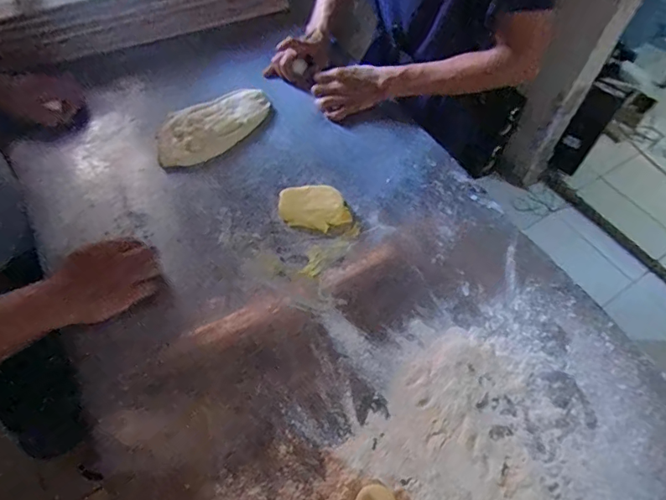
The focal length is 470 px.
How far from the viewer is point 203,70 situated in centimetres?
111.5

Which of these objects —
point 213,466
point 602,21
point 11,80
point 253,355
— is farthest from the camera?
point 602,21

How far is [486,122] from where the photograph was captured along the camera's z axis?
6.034 ft

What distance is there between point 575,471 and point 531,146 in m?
1.624

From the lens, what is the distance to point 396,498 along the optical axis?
0.498 meters

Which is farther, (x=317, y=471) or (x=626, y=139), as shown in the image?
(x=626, y=139)

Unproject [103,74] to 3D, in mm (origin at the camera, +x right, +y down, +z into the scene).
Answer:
(-475, -364, 975)

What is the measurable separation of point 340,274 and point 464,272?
0.176 m

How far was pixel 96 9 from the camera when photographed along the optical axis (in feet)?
2.992

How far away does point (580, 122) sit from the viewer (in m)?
1.940

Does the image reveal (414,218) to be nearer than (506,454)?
No

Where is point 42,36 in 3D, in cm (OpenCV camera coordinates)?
(-57.3, -42.1, 92.8)

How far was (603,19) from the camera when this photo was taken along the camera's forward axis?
1.574m

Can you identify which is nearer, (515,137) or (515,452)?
(515,452)

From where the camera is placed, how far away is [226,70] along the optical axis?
1.153m

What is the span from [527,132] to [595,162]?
1.878 feet

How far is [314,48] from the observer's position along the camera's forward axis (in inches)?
35.37

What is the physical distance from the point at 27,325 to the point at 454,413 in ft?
1.618

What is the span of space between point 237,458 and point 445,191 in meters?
0.487

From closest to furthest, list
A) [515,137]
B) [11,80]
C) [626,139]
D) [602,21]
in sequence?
[11,80] → [602,21] → [515,137] → [626,139]

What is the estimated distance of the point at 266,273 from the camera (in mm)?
641

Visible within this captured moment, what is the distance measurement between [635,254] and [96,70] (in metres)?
1.985

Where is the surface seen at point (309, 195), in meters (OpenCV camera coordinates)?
(-0.036, -0.081, 0.703)
